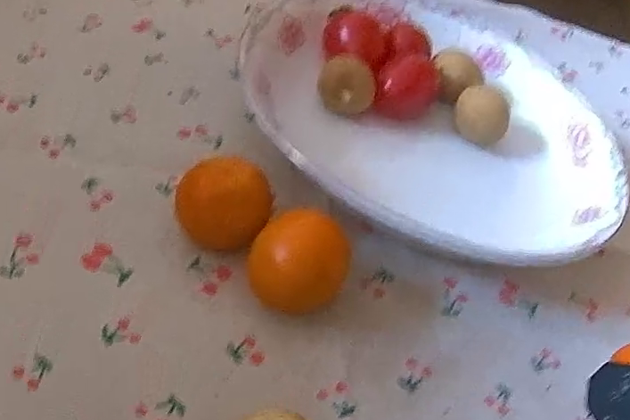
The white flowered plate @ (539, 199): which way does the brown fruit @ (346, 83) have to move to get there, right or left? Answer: right
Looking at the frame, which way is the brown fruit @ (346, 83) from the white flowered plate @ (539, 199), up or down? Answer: up
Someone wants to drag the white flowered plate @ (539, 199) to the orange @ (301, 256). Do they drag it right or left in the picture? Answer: left
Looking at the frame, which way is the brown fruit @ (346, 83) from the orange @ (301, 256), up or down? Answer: up
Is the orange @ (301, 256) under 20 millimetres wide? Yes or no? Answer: no
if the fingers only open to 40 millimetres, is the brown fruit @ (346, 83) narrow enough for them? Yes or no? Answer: yes
